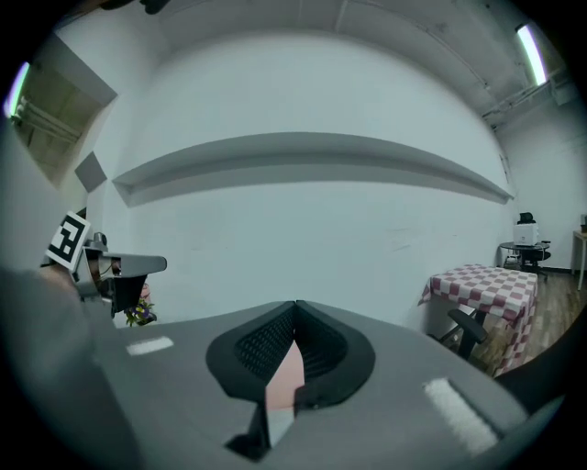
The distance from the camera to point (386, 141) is 50.3 centimetres.
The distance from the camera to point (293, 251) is 60.4 centimetres.
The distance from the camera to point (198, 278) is 56.7 centimetres.
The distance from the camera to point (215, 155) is 54.5 centimetres.
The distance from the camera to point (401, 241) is 64.0 centimetres.
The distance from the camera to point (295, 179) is 61.9 centimetres.
